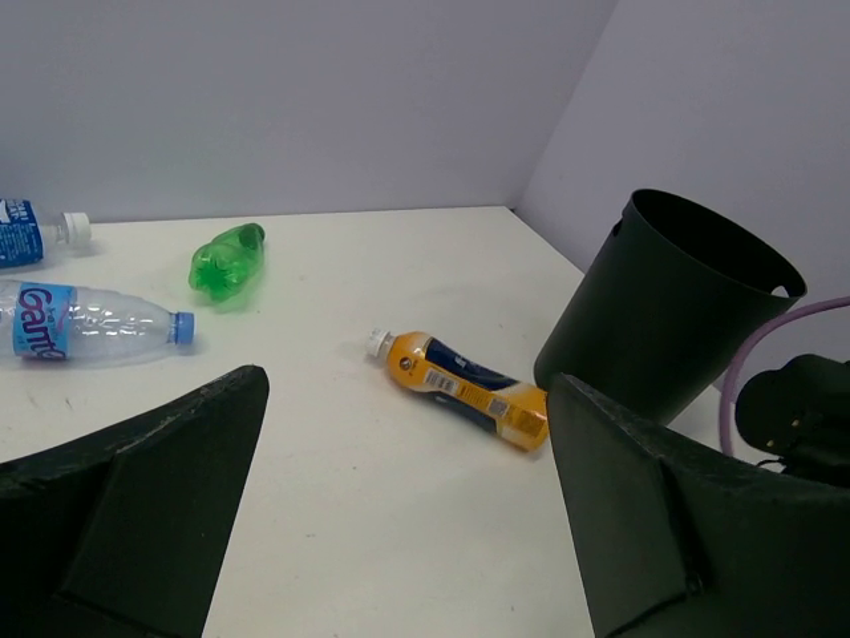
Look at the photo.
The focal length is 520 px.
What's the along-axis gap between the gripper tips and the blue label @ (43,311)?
19.4 cm along the approach axis.
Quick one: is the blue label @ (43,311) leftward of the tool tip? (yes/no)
yes
